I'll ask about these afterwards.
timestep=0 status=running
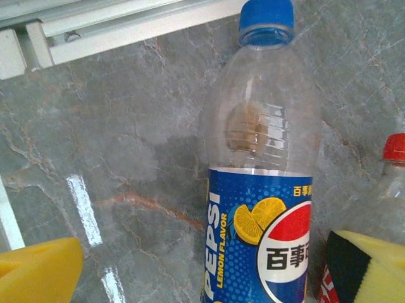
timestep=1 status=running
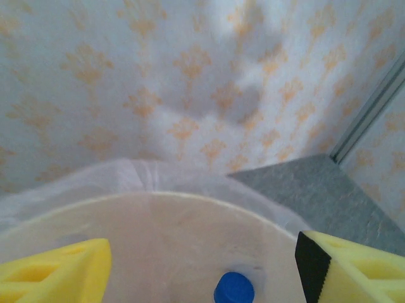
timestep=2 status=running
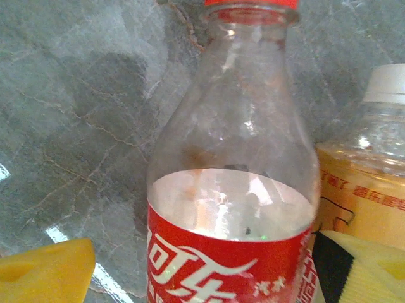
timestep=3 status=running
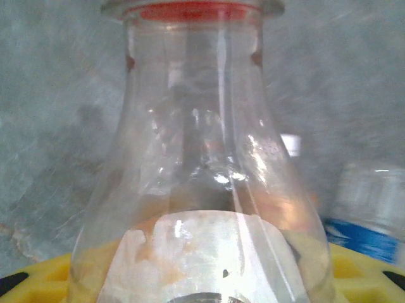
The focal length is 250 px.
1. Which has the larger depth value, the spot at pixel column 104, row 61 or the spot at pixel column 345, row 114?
the spot at pixel column 345, row 114
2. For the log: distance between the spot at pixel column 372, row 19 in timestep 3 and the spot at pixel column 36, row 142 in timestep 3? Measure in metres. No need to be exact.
0.40 metres
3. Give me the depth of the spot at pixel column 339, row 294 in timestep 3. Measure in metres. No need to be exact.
0.06 metres
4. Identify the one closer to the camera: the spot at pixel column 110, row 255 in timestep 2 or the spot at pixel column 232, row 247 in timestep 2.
the spot at pixel column 232, row 247 in timestep 2
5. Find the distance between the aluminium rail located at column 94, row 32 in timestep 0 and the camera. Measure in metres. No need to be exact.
0.18 metres
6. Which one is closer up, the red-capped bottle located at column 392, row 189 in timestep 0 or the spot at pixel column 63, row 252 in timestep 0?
the spot at pixel column 63, row 252 in timestep 0
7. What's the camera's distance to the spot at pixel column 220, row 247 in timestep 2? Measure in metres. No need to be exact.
0.08 metres
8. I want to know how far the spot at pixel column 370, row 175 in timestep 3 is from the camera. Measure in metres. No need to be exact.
0.27 metres
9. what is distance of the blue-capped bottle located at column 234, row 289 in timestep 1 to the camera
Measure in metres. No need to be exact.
0.20 metres
